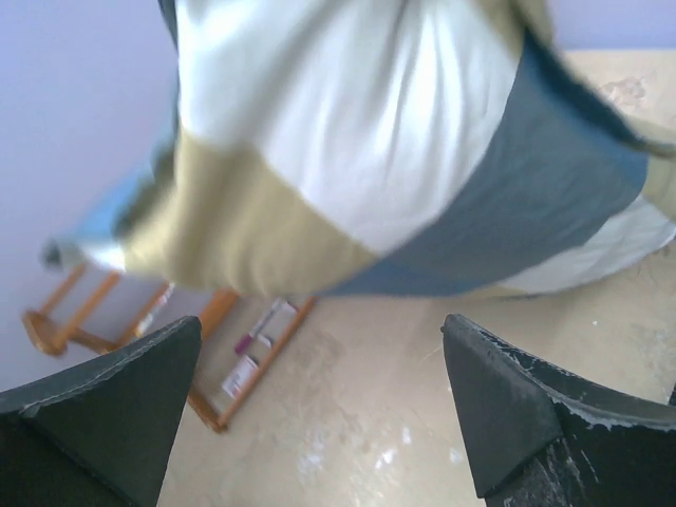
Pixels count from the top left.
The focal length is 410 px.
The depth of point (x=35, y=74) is 51.0 cm.
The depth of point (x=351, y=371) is 65.0 cm.
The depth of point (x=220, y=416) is 68.3 cm.
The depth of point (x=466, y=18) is 20.2 cm.
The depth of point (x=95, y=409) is 8.5 cm.
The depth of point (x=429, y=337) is 62.6 cm.
